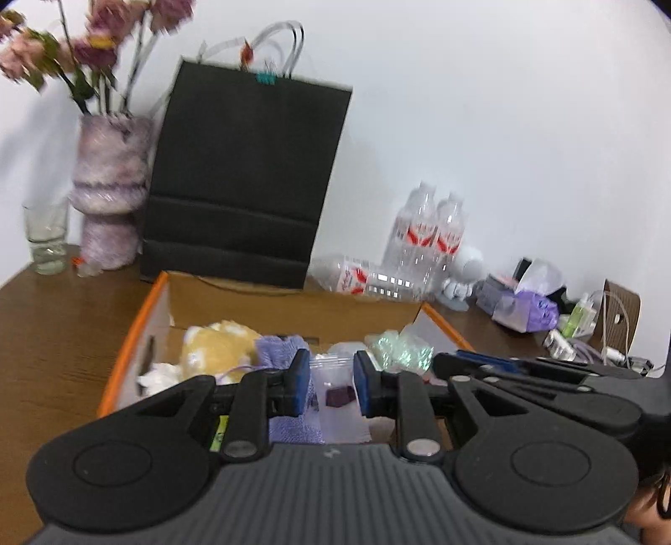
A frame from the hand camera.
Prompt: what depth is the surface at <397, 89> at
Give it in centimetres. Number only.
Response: 48.8

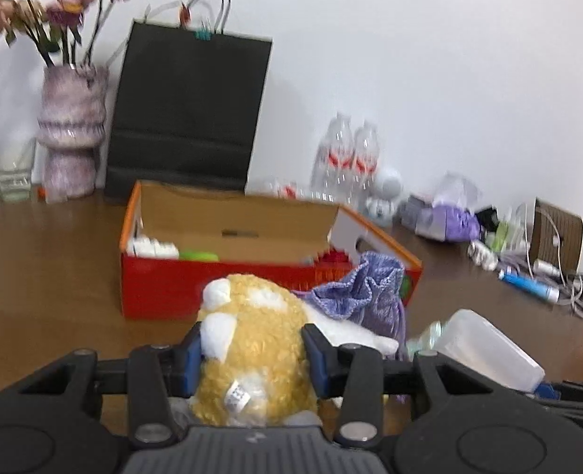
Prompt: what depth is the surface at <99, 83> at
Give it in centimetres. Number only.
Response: 50.0

